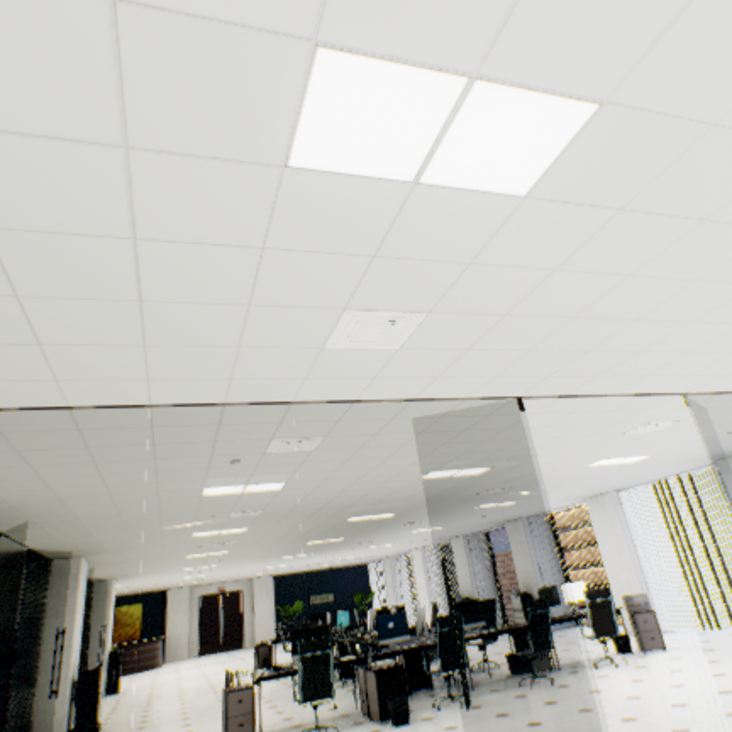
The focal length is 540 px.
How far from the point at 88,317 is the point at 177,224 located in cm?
89

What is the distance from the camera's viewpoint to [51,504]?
21.0 feet

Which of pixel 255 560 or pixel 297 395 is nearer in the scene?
pixel 297 395

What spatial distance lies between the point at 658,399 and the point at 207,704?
11.3 metres

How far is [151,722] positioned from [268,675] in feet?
13.7

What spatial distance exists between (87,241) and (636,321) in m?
3.23

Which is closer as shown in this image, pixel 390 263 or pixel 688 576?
pixel 390 263

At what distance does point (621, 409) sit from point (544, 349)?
246 cm

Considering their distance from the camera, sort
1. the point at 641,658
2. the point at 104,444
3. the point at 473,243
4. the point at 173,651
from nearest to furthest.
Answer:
1. the point at 473,243
2. the point at 104,444
3. the point at 641,658
4. the point at 173,651

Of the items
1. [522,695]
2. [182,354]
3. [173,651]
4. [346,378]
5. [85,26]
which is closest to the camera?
[85,26]

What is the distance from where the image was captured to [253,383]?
3733mm

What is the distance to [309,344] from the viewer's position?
326 centimetres

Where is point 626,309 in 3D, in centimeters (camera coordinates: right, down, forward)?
(163, -37, 335)

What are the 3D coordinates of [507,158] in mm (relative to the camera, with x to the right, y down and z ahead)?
(525, -774, 1938)

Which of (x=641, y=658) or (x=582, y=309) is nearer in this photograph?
(x=582, y=309)

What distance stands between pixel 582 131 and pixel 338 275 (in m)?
1.22

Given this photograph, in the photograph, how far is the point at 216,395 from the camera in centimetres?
385

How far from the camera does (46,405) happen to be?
3.63 metres

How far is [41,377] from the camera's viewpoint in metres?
3.21

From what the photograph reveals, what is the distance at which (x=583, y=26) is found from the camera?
1.46m

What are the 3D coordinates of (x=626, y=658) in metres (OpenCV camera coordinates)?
(4.60, 5.10, 9.97)

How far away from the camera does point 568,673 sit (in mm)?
9418

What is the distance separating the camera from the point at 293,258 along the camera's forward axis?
7.82ft
